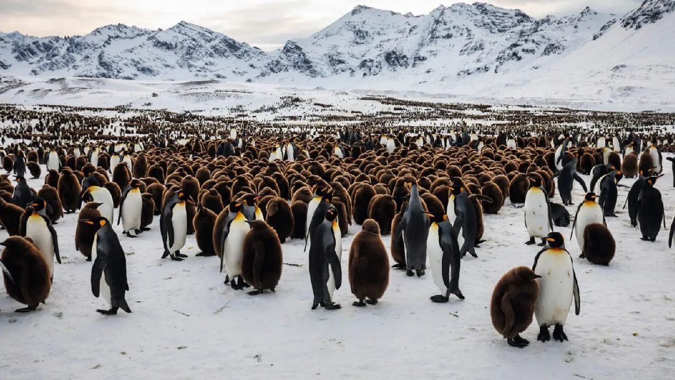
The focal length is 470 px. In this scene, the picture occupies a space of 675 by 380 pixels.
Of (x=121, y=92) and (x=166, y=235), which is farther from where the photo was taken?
(x=121, y=92)

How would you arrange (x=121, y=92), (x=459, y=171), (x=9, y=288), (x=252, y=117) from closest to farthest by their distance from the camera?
1. (x=9, y=288)
2. (x=459, y=171)
3. (x=252, y=117)
4. (x=121, y=92)

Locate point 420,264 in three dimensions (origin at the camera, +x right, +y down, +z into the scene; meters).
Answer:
(1.10, 1.00, 6.30)

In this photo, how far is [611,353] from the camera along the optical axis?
4242 mm

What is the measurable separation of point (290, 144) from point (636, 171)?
11.3 meters

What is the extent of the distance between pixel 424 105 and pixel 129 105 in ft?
139

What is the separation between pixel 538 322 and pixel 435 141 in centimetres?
1820

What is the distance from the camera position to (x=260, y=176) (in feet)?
34.3

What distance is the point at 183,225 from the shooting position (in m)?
6.99

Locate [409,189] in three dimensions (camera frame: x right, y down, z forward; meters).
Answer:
(1.29, 0.00, 8.48)

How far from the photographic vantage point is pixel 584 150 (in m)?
15.4

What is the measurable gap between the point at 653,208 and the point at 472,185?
112 inches

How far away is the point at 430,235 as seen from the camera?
5.73 metres

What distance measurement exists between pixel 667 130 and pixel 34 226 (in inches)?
1598

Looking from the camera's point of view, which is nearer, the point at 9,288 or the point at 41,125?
the point at 9,288

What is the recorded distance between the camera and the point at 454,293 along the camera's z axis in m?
5.48

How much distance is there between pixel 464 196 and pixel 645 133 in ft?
104

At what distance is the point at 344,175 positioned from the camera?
10633 millimetres

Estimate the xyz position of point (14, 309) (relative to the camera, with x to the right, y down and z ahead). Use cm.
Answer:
(-358, 132, 523)

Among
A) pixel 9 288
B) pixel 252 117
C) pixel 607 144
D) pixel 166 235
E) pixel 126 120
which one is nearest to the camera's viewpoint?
pixel 9 288

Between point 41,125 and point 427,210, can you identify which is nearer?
point 427,210

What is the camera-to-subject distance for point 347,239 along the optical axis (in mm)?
8016

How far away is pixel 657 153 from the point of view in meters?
14.4
